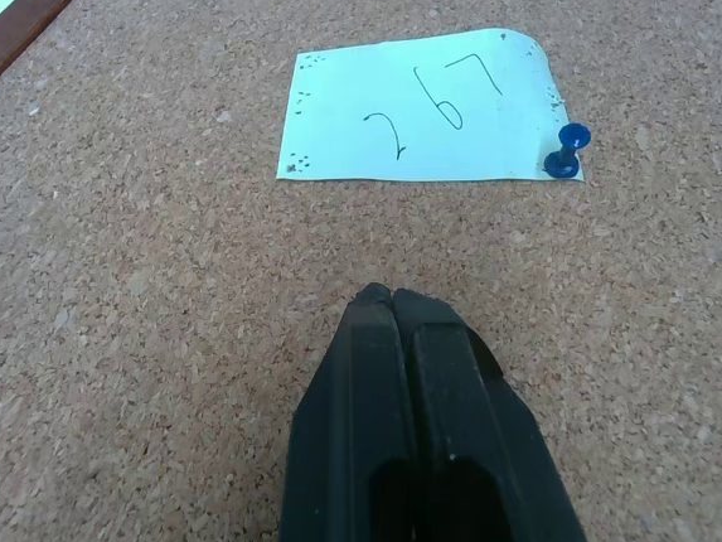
camera-to-point at (616, 81) distance - 138 millimetres.
the point at (62, 540) z distance from camera - 88 millimetres.
more distant of the point at (121, 149) / the point at (85, 43) - The point at (85, 43).
the point at (6, 121) distance from lens - 142 millimetres.
the point at (422, 184) z-depth - 124 millimetres.
spatial distance the point at (616, 81) to the point at (121, 149) - 139 millimetres.
